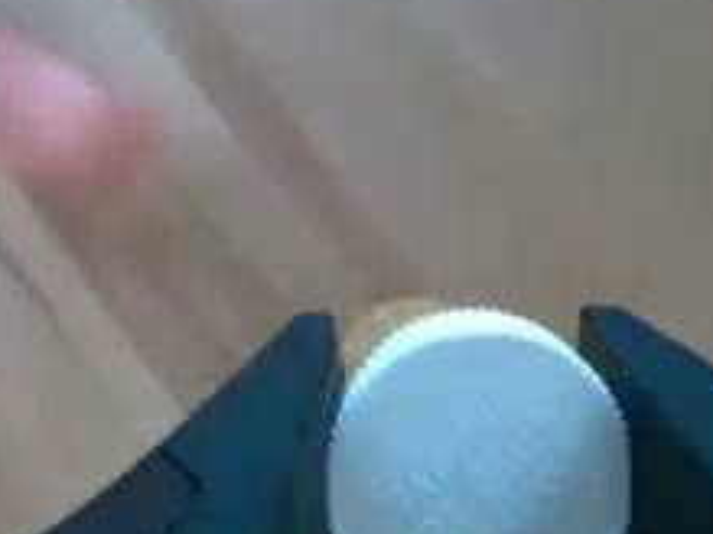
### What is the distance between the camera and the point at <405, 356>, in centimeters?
~8.8 cm

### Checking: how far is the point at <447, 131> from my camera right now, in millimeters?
~203 mm

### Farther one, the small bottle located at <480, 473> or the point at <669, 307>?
the point at <669, 307>

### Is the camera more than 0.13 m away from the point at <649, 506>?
no

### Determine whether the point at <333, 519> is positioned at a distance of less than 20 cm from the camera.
yes

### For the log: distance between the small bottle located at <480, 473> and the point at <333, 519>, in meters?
~0.012 m

